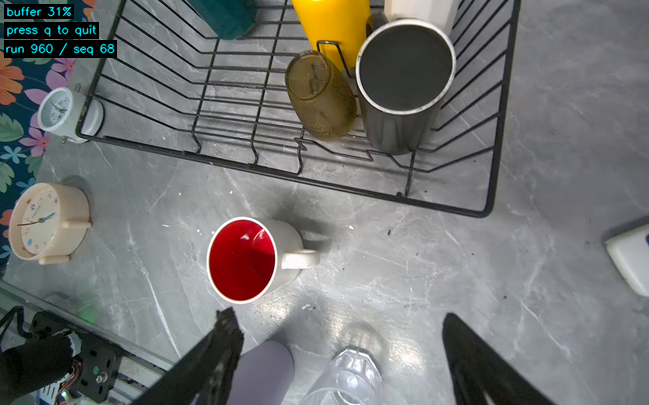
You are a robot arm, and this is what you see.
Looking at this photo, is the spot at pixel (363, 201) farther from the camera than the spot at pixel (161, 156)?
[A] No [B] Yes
[A] No
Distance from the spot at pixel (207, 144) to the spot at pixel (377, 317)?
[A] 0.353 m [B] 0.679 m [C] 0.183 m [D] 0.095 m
[A] 0.353 m
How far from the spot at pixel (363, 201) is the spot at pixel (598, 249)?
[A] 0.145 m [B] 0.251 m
[B] 0.251 m
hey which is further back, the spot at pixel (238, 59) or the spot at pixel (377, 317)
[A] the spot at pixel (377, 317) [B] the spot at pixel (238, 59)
[B] the spot at pixel (238, 59)
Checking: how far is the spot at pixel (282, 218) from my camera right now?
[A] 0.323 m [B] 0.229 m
[A] 0.323 m
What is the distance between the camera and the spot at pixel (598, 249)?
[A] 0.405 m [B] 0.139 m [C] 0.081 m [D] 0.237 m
[D] 0.237 m
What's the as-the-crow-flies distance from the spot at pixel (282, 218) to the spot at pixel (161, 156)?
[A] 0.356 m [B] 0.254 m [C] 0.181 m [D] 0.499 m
[B] 0.254 m
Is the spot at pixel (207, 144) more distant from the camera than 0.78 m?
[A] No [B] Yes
[A] No
